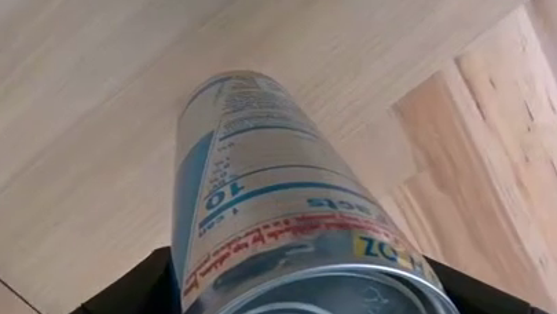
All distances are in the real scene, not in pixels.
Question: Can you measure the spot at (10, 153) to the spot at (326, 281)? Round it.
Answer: Approximately 20cm.

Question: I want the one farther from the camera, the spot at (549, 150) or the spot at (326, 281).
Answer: The spot at (549, 150).

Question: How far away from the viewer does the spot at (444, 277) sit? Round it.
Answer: Approximately 9cm.

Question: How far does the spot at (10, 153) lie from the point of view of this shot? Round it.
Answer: Approximately 21cm.

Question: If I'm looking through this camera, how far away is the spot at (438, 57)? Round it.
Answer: Approximately 22cm.

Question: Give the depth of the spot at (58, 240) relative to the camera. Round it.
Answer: Approximately 23cm.

